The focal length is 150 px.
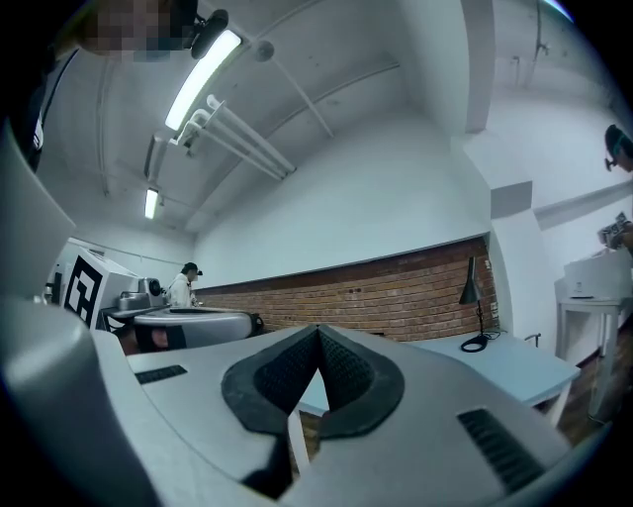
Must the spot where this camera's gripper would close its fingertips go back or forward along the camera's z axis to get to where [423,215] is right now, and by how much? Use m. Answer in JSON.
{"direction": "forward", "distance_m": 0.851}

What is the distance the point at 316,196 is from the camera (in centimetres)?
154.0

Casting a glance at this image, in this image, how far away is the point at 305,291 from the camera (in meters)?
1.516

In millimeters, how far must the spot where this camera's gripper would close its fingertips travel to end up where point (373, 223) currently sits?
1171

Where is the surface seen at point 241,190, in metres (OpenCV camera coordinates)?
(-1.463, -1.158, 2.528)

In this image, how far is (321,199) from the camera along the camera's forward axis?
4.871ft

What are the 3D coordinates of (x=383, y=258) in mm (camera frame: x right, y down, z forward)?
(533, 60, 1184)

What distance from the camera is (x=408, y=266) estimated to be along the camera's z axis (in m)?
1.061

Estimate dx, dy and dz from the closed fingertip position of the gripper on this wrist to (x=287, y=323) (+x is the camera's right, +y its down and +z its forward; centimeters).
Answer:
(-34.6, 74.2, 144.1)

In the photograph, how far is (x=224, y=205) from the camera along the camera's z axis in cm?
285.5

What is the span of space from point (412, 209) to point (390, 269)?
506mm

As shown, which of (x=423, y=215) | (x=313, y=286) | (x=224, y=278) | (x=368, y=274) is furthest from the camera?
(x=224, y=278)

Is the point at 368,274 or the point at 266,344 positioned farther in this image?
the point at 368,274

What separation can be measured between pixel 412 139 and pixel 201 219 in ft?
14.543

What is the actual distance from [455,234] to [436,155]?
28.03 inches

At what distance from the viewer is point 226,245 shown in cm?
244.2

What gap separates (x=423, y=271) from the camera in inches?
39.20

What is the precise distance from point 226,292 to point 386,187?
287.8cm

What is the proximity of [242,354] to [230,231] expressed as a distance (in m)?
2.878

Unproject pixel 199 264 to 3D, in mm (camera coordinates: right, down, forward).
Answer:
(-3026, 331, 3172)

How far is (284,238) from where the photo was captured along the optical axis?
165.0 centimetres

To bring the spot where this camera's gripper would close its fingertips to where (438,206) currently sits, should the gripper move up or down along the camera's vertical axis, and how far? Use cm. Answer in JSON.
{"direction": "up", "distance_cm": 38.8}

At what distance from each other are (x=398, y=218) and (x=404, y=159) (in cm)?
58.0

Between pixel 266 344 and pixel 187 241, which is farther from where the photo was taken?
pixel 187 241

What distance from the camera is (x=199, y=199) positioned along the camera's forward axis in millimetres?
2550

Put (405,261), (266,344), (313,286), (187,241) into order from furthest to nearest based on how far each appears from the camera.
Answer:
(187,241)
(313,286)
(405,261)
(266,344)

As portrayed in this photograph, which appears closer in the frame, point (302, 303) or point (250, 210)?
point (302, 303)
